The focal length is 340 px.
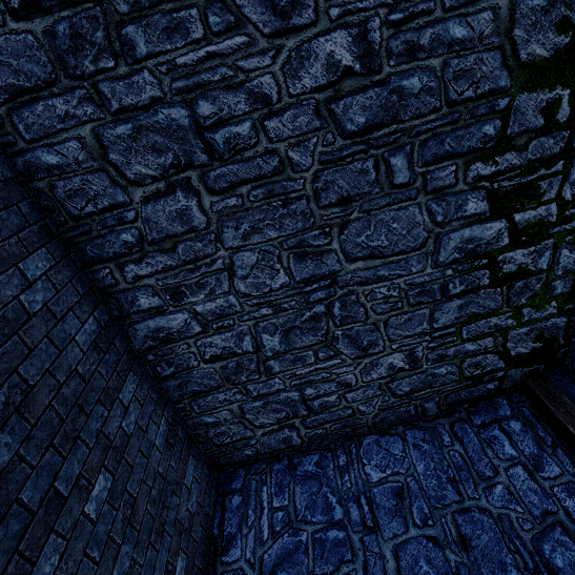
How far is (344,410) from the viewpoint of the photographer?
15.3ft

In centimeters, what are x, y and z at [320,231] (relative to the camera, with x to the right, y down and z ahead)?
(33, -57, 333)

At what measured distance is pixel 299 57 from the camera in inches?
101

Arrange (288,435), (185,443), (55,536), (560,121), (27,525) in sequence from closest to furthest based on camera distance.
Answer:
(27,525), (55,536), (560,121), (185,443), (288,435)

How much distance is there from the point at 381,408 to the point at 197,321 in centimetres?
278

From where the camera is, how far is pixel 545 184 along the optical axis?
10.5 feet

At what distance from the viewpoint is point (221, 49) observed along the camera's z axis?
2.53 m

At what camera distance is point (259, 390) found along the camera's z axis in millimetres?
4370

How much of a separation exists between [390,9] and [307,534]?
537cm

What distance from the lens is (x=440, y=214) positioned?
130 inches

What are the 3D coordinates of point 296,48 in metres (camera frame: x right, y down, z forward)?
(0.08, -1.89, 2.55)

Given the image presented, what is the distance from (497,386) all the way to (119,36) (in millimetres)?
5717

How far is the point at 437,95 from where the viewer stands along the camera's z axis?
108 inches

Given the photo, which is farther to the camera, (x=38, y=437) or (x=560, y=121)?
(x=560, y=121)

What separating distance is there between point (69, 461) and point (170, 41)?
129 inches

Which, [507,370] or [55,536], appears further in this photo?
[507,370]

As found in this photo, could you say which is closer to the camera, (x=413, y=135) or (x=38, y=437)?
(x=38, y=437)

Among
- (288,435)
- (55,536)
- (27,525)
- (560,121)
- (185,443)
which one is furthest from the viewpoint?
(288,435)

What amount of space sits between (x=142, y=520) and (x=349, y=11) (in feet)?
15.5

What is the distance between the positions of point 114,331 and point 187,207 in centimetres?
155

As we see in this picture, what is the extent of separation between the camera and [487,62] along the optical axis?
104 inches

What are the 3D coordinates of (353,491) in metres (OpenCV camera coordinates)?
(0.85, 2.57, 4.38)

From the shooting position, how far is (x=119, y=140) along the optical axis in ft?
9.27
